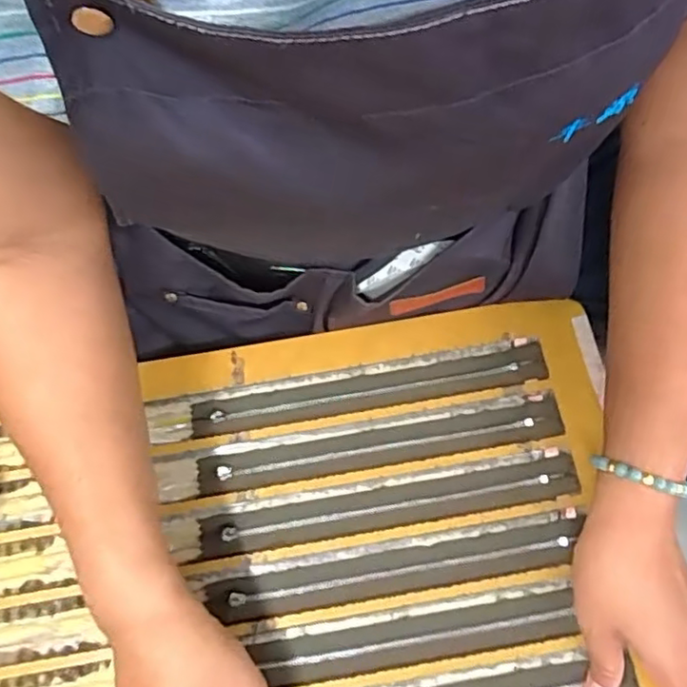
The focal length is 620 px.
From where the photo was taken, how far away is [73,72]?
205 mm

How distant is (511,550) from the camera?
0.417 meters

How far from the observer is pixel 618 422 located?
1.166ft

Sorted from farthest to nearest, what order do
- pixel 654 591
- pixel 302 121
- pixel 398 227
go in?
pixel 654 591 > pixel 398 227 > pixel 302 121

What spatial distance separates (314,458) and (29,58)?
0.306 meters

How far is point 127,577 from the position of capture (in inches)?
13.18

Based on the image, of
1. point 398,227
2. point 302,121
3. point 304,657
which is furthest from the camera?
point 304,657

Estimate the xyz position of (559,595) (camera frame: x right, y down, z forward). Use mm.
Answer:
(140, 162, 407)

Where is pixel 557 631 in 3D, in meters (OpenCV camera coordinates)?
(0.136, 0.181, 0.400)

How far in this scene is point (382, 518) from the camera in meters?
0.430

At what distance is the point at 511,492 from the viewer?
430 mm

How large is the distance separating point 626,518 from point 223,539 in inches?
10.03

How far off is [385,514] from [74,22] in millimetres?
342

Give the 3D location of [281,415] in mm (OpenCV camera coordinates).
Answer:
(-44, 51, 454)

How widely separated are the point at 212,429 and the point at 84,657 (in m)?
0.162

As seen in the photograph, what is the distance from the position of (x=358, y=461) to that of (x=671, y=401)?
0.205 meters

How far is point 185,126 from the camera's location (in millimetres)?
222

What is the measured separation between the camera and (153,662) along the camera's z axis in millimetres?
330

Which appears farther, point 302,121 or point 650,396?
point 650,396

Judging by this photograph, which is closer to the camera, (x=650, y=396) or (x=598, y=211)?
(x=650, y=396)

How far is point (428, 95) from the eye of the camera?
0.201 meters

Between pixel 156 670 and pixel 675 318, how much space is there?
0.325 meters
